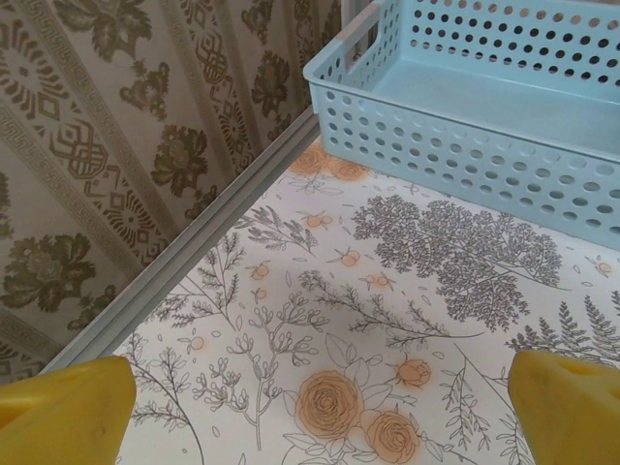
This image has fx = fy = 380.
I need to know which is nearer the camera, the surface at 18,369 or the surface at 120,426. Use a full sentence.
Looking at the surface at 18,369 and the surface at 120,426, what sits nearer the lens is the surface at 120,426.
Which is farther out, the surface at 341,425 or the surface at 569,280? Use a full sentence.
Looking at the surface at 341,425 and the surface at 569,280, the one further back is the surface at 569,280.
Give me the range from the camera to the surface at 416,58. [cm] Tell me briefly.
The surface at 416,58 sits 43.9 centimeters from the camera.
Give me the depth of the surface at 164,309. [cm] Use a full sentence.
Measured from the camera, the surface at 164,309 is 27.6 centimeters away.
